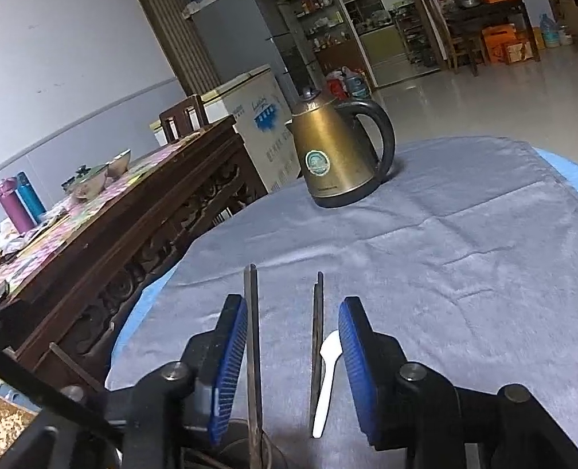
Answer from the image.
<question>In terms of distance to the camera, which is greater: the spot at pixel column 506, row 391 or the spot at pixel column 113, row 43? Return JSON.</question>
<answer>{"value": "spot at pixel column 113, row 43"}</answer>
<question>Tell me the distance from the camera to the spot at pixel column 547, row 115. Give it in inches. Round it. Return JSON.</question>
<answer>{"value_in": 70}</answer>
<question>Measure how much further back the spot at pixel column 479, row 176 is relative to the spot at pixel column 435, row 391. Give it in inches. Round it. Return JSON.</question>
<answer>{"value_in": 19}</answer>
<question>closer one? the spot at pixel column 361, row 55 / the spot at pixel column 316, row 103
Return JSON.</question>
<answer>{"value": "spot at pixel column 316, row 103"}</answer>
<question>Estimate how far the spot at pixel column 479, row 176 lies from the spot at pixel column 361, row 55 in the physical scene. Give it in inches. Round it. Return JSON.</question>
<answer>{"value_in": 168}</answer>
